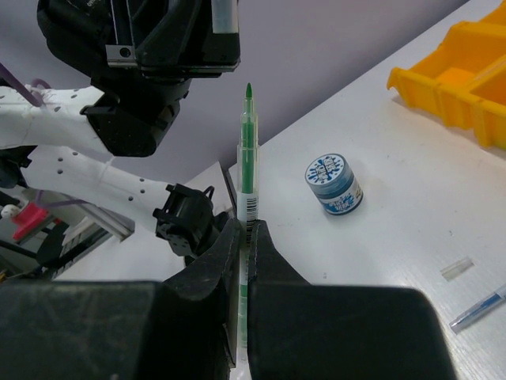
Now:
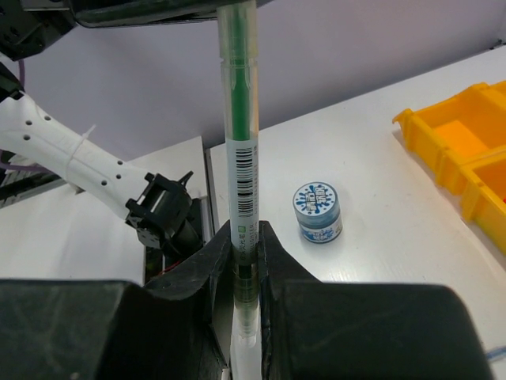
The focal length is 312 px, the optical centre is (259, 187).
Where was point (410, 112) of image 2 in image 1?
[398, 69]
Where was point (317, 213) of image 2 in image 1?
[329, 180]
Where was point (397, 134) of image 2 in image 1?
[396, 99]
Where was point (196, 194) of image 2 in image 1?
[222, 208]
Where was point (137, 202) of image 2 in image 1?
[163, 210]
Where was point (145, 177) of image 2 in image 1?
[166, 188]
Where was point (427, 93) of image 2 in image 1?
[417, 56]
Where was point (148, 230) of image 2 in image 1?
[176, 235]
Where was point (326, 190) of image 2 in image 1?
[334, 159]
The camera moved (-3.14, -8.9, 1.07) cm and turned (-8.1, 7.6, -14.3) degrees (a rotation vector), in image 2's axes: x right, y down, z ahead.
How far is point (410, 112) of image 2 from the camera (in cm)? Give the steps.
In image 1: (398, 69)
Lens distortion: small
Corrected for the turn = (398, 69) rotated by (8.1, -7.6, 14.3) degrees = (387, 58)
Disparity in y = 58 − 112 = -54 px
Pixels from centre = 58 − 187 = -129 px
Depth = (focal length × move down − pixels from centre × move ahead) ÷ disparity = (312 × (-8.9) − (-129) × 1.07) ÷ (-54) = (-2776.8 − (-138.03)) ÷ (-54) = -2638.77 ÷ (-54) = 48.9 cm
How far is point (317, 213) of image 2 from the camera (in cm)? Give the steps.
In image 1: (329, 180)
Lens distortion: small
Corrected for the turn = (329, 180) rotated by (8.1, -7.6, 14.3) degrees = (292, 149)
Disparity in y = 149 − 213 = -64 px
Pixels from centre = 149 − 187 = -38 px
Depth = (focal length × move down − pixels from centre × move ahead) ÷ disparity = (312 × (-8.9) − (-38) × 1.07) ÷ (-64) = (-2776.8 − (-40.66)) ÷ (-64) = -2736.14 ÷ (-64) = 42.8 cm
